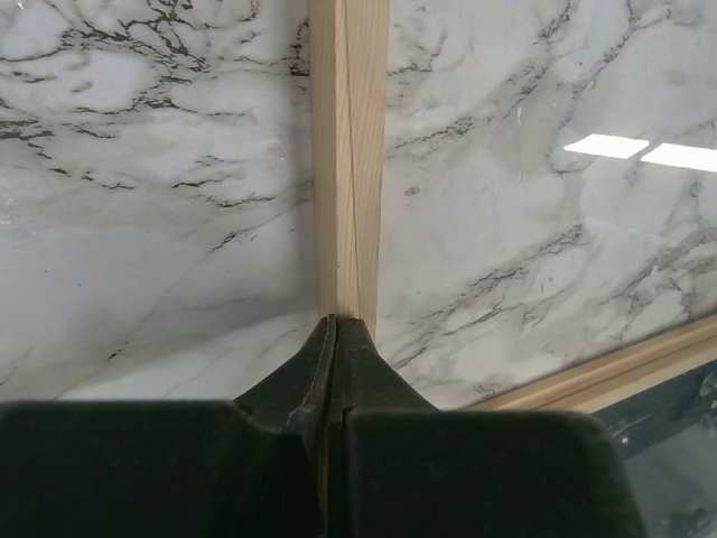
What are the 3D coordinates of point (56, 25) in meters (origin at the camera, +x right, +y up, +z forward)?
(-0.068, 0.056, 0.098)

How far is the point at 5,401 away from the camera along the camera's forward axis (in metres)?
0.131

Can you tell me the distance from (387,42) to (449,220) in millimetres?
75

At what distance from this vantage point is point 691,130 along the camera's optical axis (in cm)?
21.6

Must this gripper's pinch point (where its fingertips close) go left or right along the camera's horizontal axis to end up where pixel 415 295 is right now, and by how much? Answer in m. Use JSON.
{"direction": "right", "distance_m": 0.029}

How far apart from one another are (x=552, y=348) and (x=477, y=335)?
67mm

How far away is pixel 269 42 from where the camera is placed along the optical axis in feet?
0.385

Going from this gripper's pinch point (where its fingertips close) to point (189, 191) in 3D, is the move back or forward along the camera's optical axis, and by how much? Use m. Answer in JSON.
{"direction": "back", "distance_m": 0.023}

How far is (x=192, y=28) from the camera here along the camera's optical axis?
0.356 ft

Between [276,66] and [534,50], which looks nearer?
[276,66]

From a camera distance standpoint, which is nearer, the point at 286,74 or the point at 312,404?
the point at 312,404

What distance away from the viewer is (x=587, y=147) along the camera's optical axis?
0.619ft

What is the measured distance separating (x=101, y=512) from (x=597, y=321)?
284 millimetres

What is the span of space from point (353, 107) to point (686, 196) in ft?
0.719

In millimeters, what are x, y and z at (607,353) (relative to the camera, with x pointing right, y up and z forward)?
(164, -53, 289)

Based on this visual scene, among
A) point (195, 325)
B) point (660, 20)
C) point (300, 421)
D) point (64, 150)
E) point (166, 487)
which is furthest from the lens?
point (660, 20)

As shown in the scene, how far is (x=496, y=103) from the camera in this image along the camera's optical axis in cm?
15.8

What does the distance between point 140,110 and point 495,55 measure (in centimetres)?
11.4

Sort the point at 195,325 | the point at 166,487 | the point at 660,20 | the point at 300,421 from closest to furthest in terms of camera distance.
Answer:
the point at 166,487 < the point at 300,421 < the point at 195,325 < the point at 660,20

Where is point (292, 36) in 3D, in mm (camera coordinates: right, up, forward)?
(-19, 65, 119)

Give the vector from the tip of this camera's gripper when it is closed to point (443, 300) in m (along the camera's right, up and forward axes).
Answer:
(0.043, 0.007, 0.046)

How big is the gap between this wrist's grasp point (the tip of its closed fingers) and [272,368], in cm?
4.0

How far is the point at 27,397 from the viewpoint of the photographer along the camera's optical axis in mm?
134

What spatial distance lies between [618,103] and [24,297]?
0.228 meters

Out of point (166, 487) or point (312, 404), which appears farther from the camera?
point (312, 404)

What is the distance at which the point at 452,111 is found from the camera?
5.97 inches

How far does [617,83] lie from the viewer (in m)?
0.179
